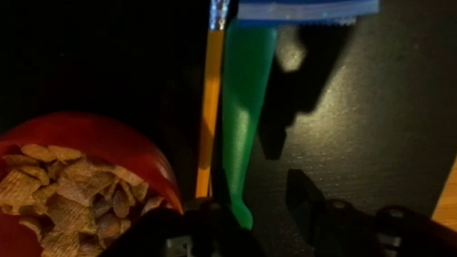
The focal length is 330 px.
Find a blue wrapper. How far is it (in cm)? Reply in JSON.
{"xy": [307, 6], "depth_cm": 12.0}
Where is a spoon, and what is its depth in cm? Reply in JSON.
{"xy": [244, 109], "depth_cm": 16.2}
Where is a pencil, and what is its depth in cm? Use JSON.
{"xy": [211, 90], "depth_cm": 16.3}
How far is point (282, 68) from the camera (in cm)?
16.3
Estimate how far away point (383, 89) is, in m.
0.17
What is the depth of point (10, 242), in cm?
19.6
